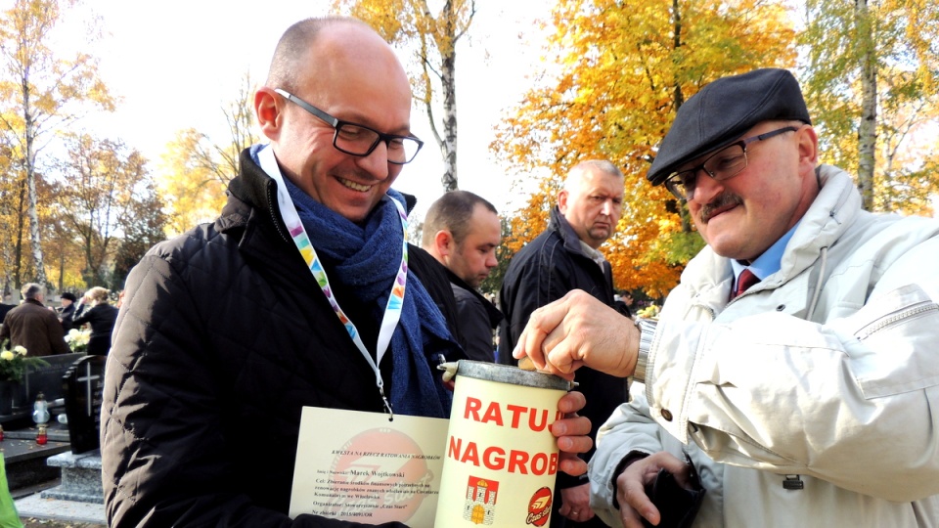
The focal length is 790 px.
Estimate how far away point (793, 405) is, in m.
0.818
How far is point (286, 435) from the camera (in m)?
0.954
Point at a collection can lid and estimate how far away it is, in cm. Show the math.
Pixel: (507, 374)
Endpoints: (441, 365), (575, 384)
Apparent size = sqrt((575 - 441)**2 + (384 - 365)**2) = 135 px
True size ~ 14.6 cm
Distance = focal length * true size / apparent size = 790 * 14.6 / 135 = 85.4 cm
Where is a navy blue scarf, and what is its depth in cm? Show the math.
Pixel: (374, 289)
Endpoints: (286, 178), (448, 417)
Apparent size = sqrt((448 - 286)**2 + (417 - 178)**2) = 289 px
True size ~ 39.5 cm
Distance = focal length * true size / apparent size = 790 * 39.5 / 289 = 108.0 cm
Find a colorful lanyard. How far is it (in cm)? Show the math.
Pixel: (324, 282)
Endpoints: (261, 149), (392, 417)
Apparent size = sqrt((392 - 261)**2 + (417 - 149)**2) = 298 px
True size ~ 38.8 cm
Distance = focal length * true size / apparent size = 790 * 38.8 / 298 = 102.9 cm
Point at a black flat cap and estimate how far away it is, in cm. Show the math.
Pixel: (728, 115)
Endpoints: (646, 176), (794, 80)
Apparent size = sqrt((794 - 646)**2 + (176 - 80)**2) = 176 px
True size ~ 25.9 cm
Distance = focal length * true size / apparent size = 790 * 25.9 / 176 = 116.3 cm
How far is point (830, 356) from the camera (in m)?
0.825
